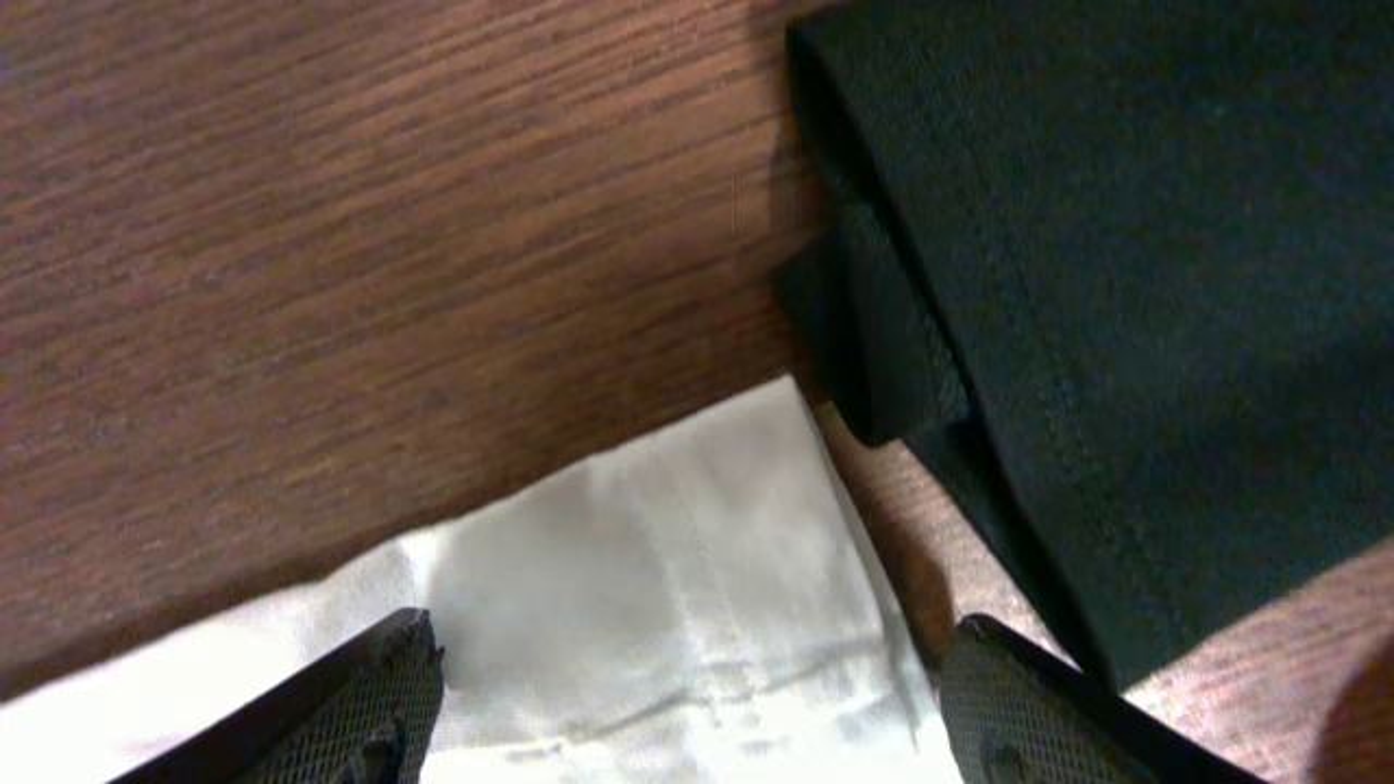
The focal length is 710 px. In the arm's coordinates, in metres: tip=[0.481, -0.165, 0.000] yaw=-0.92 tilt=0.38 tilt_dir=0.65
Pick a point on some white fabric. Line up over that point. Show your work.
White fabric: at (661, 599)
Spot straight below the gripper: (689, 635)
Gap right in the picture ≈ -0.005 m
Gap up in the picture ≈ 0.005 m
Picture right, in the arm's axes = (cos(yaw), sin(yaw)) = (cos(-0.92), sin(-0.92)) = (0.606, -0.796)
Picture up, in the arm's axes = (-sin(yaw), cos(yaw)) = (0.796, 0.606)
Move = gap right × picture right + gap up × picture up = -0.005 × (0.606, -0.796) + 0.005 × (0.796, 0.606) = (0.001, 0.007) m
New position = tip + move = (0.481, -0.165) + (0.001, 0.007) = (0.482, -0.158) m
Distance to move = √(0.001² + 0.007²) = 0.007 m
Lined up before the move (within 0.02 m)? 0.007 < 0.02, so yes
